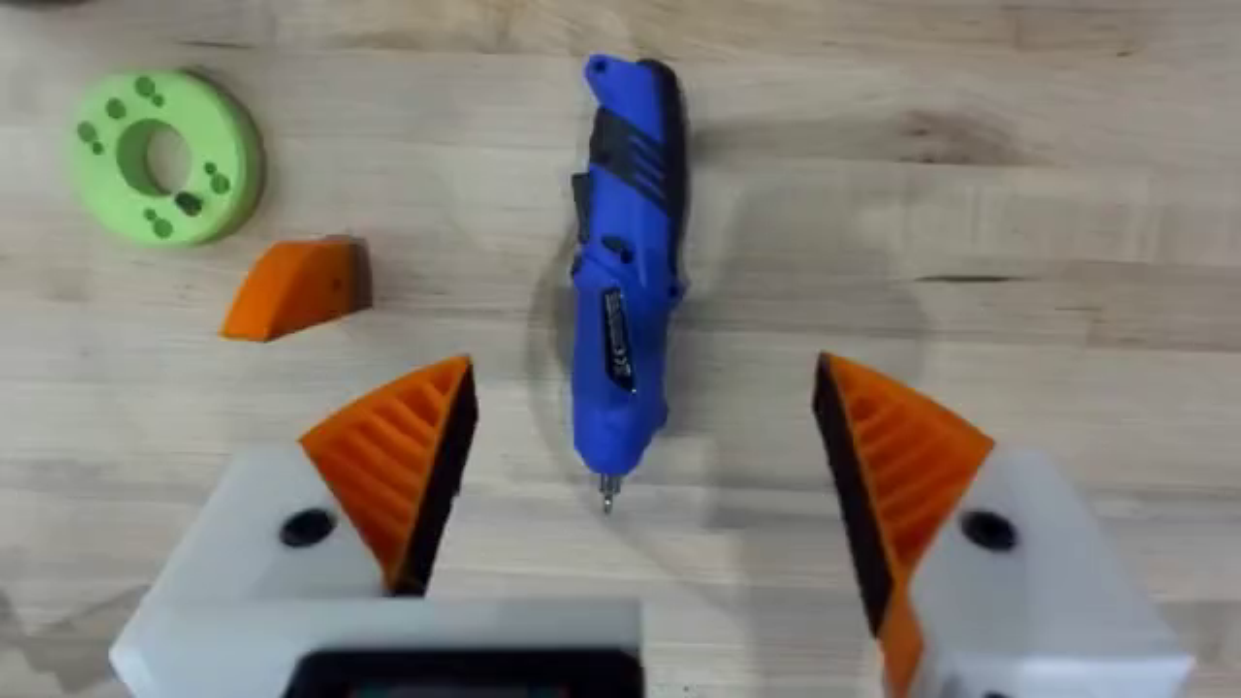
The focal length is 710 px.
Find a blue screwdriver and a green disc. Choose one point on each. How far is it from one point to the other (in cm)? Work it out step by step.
Blue screwdriver: pixel (625, 291), depth ≈ 33.5 cm
Green disc: pixel (165, 158), depth ≈ 36.9 cm
Difference across the image ≈ 25.0 cm
Depth difference = 36.9 - 33.5 = 3.4 cm
Straight-line distance = sqrt(difference across the image^2 + depth difference^2) = sqrt(25.0^2 + 3.4^2) = 25.2 cm
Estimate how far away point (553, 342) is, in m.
0.383
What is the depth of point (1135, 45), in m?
0.350
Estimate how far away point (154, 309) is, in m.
0.386
